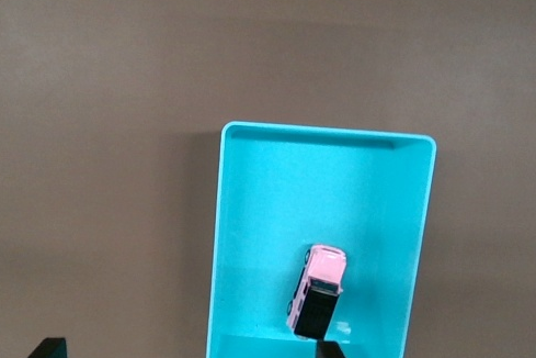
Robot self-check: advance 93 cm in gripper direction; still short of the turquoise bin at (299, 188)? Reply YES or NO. NO
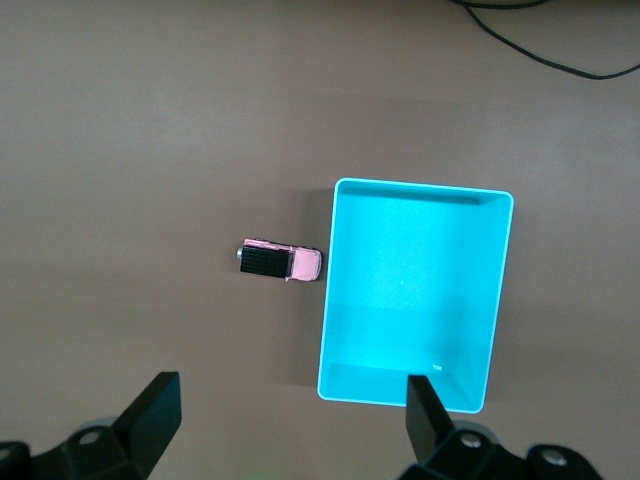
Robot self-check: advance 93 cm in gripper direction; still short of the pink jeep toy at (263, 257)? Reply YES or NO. NO
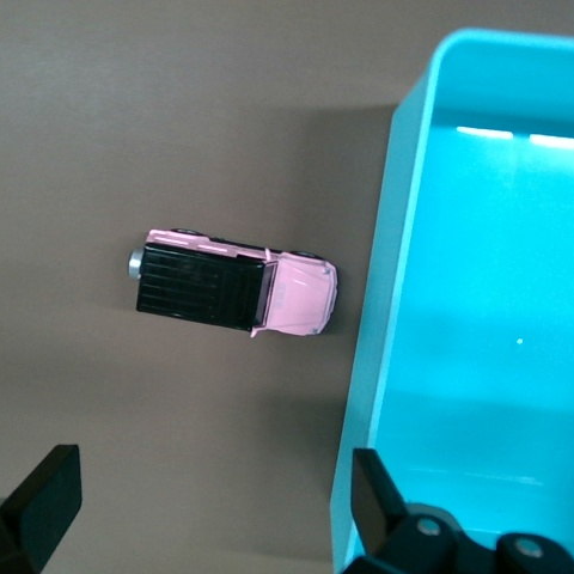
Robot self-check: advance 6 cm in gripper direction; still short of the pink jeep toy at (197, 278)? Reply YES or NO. YES
